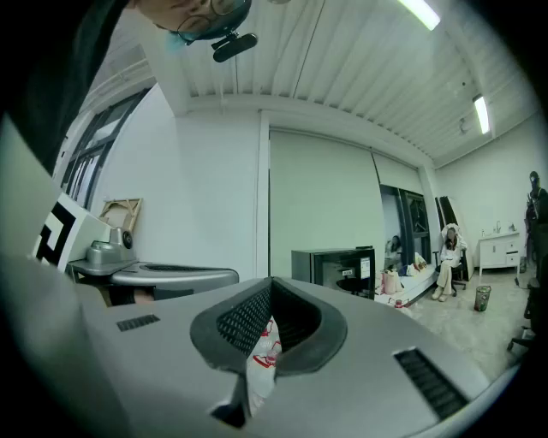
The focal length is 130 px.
Is the point at x=263, y=184 in front of the point at x=319, y=171, as seen from the camera? Answer yes or no.
Yes

distance from the point at x=327, y=164 to the point at x=345, y=283 in metres?
1.56 m

Give me the range from the camera to the point at x=327, y=164. Give it in metres.
1.65 m

Compute the depth of the point at x=219, y=255 in camera coordinates. Give it in metres.
1.07 m

i need the depth for the point at x=323, y=245
Give it in metres.
1.41 m

